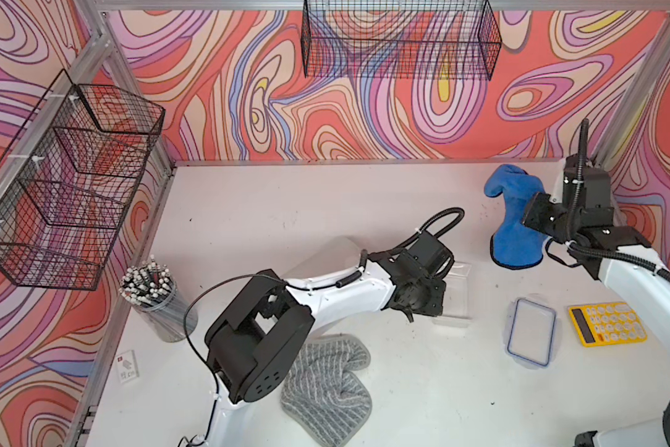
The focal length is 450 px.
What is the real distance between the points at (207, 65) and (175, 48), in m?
0.07
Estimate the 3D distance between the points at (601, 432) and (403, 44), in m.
0.82
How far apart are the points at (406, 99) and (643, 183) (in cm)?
60.2
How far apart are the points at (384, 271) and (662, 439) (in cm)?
38.2
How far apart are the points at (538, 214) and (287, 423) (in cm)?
57.9
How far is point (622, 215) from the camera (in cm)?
117.0
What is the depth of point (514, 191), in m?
0.87
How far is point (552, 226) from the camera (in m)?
0.74
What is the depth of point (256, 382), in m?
0.49
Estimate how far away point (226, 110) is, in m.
1.14
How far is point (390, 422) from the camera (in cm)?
81.7
